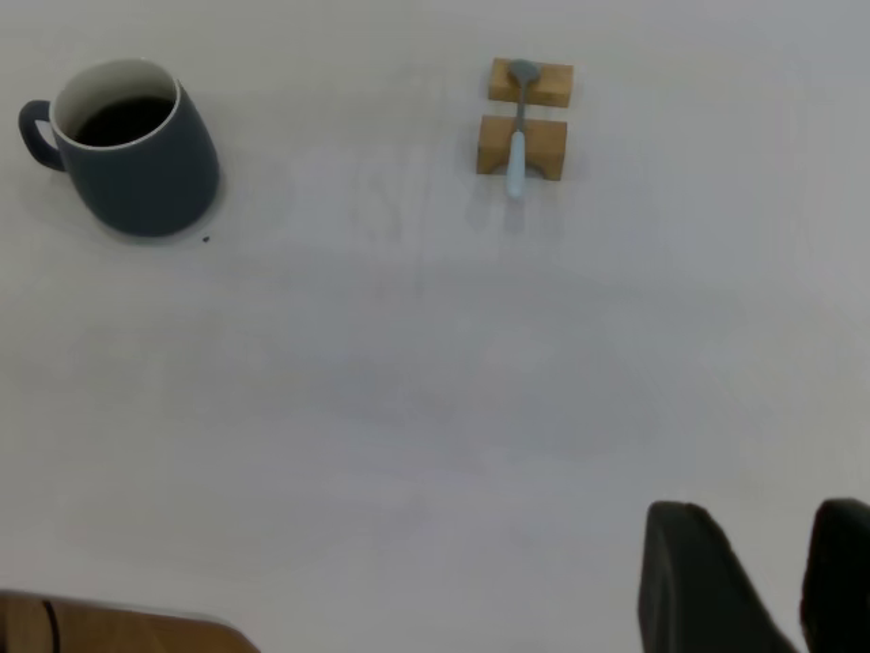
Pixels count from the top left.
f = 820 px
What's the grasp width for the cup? 8.9cm.
